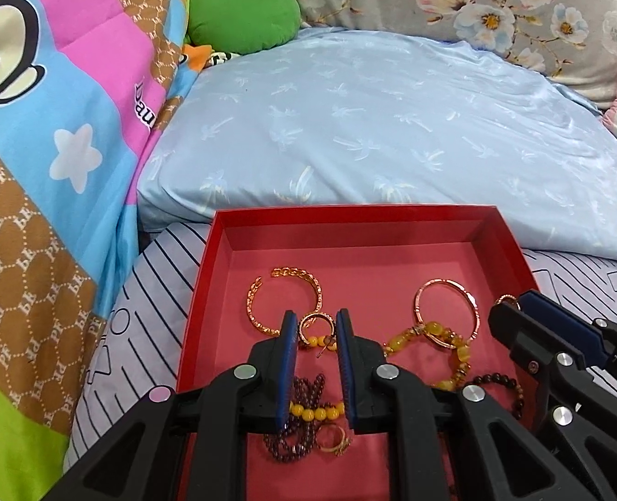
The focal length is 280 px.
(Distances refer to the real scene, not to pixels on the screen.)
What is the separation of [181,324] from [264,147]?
193mm

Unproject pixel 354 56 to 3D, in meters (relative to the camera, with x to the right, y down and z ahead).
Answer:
(0.101, -0.441, 0.529)

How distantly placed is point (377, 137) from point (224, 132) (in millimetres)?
179

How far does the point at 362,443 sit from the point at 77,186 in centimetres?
30.0

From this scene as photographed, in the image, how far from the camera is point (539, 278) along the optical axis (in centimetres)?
20.9

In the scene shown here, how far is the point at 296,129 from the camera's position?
11.97 inches

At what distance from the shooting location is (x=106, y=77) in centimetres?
20.2

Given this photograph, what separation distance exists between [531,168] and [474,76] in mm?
416

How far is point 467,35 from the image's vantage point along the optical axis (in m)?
0.617

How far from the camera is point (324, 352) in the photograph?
189mm

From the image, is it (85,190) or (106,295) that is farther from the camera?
(106,295)

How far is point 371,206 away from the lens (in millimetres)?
210

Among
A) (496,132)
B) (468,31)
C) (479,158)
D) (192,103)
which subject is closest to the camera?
(479,158)

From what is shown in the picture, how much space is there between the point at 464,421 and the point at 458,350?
0.140 m

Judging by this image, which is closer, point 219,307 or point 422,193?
point 219,307

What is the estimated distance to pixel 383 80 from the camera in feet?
1.385

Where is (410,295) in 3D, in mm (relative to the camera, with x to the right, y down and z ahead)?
(81, 36, 213)

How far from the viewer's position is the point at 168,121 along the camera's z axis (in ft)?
1.111

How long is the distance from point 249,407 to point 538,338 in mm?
108

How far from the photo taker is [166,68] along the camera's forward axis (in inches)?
12.66

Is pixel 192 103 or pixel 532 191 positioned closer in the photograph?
pixel 532 191

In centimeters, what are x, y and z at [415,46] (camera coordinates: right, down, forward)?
(30.1, -57.9, 60.9)

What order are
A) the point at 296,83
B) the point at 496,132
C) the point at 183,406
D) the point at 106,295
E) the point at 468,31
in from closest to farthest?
the point at 183,406, the point at 106,295, the point at 496,132, the point at 296,83, the point at 468,31
